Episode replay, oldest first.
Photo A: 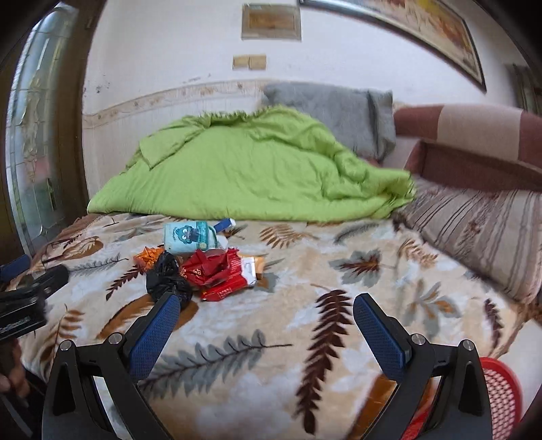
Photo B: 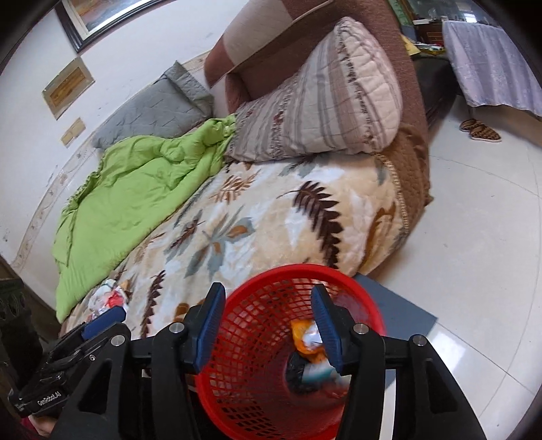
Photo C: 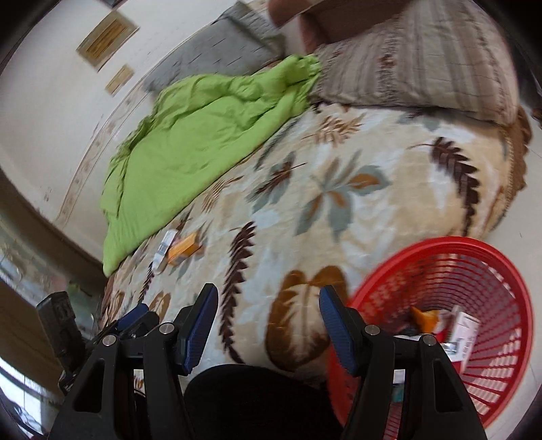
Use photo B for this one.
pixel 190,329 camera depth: 0.08 metres.
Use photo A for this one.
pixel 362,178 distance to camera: 0.63 metres.
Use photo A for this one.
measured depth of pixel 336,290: 0.35 metres.
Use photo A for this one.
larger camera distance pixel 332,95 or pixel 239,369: Pixel 332,95.
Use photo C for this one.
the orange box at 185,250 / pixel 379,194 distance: 0.40 metres.
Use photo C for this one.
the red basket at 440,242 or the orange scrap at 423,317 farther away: The orange scrap.
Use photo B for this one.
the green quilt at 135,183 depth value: 0.75 metres.
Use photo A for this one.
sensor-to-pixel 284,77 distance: 0.81 metres.
